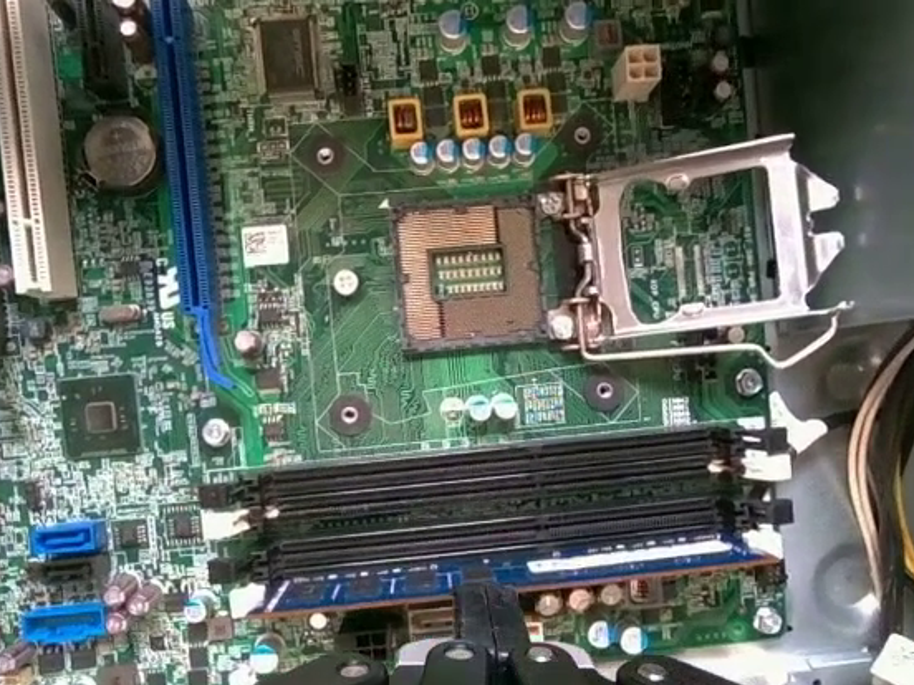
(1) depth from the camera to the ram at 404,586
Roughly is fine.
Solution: 17 centimeters.
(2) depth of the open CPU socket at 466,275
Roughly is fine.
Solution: 19 centimeters.
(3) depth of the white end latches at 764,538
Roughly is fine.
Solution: 18 centimeters.
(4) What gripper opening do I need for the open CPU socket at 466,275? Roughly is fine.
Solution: roughly 4 centimeters
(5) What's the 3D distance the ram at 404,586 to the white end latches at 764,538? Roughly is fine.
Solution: They're about 10 centimeters apart.
